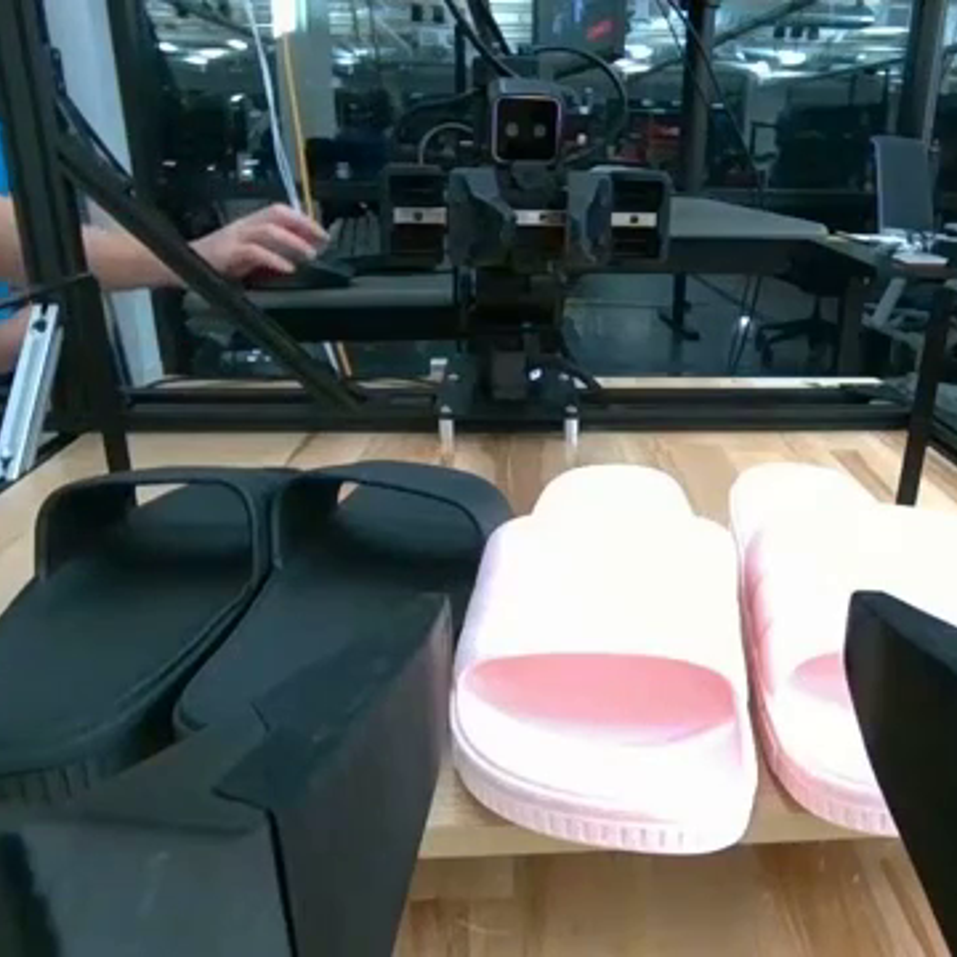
The arm's lateral step to align the jaws with the slides at (x=602, y=676) is 3 millimeters to the left.
Moving straight along its axis, the tool tip reaches the level of the slides at (x=602, y=676) after 127 millimeters.
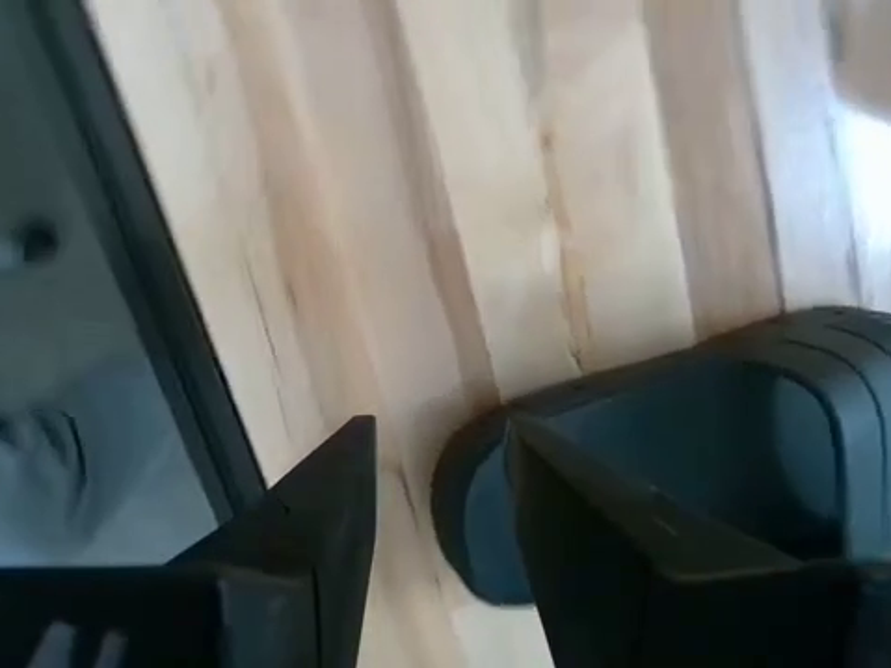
The arm's lateral step to align the jaws with the black slide at (x=717, y=456) is 122 millimeters to the right.
Moving straight along its axis, the tool tip reaches the level of the black slide at (x=717, y=456) after 118 millimeters.
